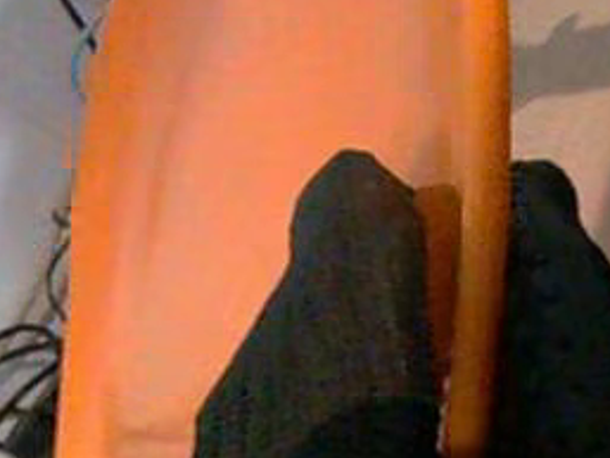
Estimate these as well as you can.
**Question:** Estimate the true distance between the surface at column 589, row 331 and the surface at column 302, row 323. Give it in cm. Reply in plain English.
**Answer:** They're about 2.0cm apart.

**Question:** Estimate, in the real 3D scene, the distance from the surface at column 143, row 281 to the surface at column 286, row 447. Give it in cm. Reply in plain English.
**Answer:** Roughly 19.1cm in a straight line.

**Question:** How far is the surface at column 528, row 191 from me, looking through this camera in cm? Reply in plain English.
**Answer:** 8.1cm, roughly.

